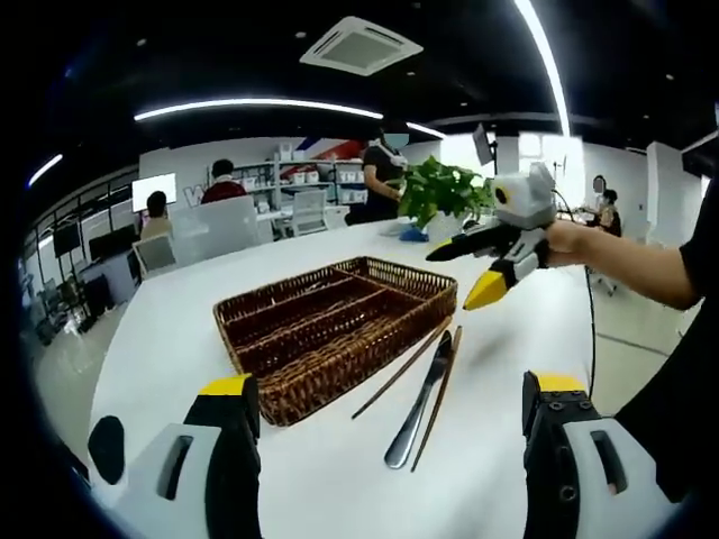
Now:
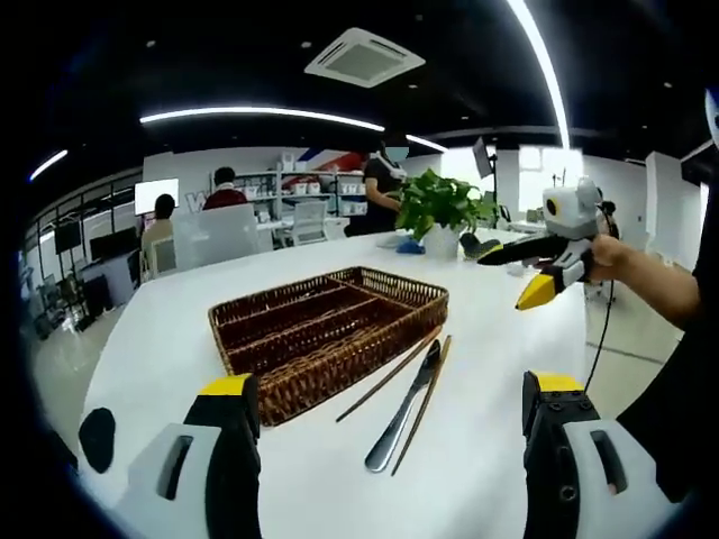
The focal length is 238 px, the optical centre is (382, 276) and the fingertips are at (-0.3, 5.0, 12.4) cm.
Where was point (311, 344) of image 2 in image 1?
[321, 338]
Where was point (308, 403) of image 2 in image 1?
[322, 400]
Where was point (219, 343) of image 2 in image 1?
[227, 341]
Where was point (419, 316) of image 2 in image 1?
[430, 307]
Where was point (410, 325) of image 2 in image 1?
[421, 316]
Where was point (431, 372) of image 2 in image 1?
[445, 364]
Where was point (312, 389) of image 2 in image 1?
[327, 386]
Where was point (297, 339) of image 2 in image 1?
[306, 334]
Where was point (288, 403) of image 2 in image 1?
[302, 402]
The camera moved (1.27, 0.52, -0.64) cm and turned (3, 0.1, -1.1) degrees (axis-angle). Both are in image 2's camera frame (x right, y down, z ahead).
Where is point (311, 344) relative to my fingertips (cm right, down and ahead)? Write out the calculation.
In image 1: (321, 338)
Lens distortion: small
Without the rotation = (321, 338) rotated by (-3, -0.1, 1.1) degrees = (318, 350)
Shift in x = 318 - 311 = 7 px, too small to triangulate
Estimated depth: about 30.1 cm
Right of the camera: about -9.5 cm
Down from the camera: about 9.1 cm
Offset = (right, down, depth) - fingertips = (-9.5, 9.1, 30.1) - (-0.3, 5.0, 12.4) = (-9.2, 4.1, 17.7) cm
Between the fingers? no
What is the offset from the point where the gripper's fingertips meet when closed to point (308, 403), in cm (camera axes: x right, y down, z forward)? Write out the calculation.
In image 1: (322, 400)
Lens distortion: too large to triangulate
Estimated depth: about 21.1 cm
Right of the camera: about -7.6 cm
Down from the camera: about 13.1 cm
Offset = (right, down, depth) - fingertips = (-7.6, 13.1, 21.1) - (-0.3, 5.0, 12.4) = (-7.3, 8.1, 8.7) cm
Between the fingers? no
